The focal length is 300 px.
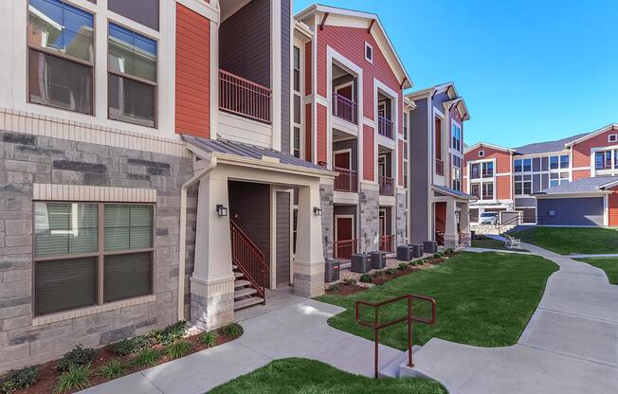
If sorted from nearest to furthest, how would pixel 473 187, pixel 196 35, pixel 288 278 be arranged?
pixel 196 35 → pixel 288 278 → pixel 473 187

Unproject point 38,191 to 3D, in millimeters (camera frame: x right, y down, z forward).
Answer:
(-4390, -85, 4914)

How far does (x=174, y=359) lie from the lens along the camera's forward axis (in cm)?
530

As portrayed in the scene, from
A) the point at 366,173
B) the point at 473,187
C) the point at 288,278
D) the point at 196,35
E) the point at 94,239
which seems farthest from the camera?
the point at 473,187

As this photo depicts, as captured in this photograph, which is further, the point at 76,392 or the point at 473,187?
the point at 473,187

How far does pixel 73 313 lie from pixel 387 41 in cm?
1765

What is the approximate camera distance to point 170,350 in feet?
17.7

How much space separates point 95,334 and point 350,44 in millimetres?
14464

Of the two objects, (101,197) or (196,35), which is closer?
(101,197)

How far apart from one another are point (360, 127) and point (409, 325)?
451 inches

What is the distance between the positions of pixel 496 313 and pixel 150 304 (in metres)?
7.56

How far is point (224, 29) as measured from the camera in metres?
11.0

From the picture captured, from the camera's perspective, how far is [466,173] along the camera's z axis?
48.1 meters

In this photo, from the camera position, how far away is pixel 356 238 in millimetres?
14453

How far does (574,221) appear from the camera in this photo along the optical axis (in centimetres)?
2892

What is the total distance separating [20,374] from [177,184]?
3905mm

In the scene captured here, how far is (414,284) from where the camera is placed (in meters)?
10.8

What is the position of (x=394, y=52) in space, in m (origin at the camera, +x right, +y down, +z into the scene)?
(4.88, -8.23, 17.25)

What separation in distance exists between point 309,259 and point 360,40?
11.9 meters

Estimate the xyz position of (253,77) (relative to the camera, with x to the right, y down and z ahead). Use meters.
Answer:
(-1.81, -3.92, 9.91)

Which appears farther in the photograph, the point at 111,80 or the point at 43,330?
the point at 111,80

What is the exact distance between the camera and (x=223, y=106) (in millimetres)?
8906

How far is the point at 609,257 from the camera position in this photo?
53.1 feet
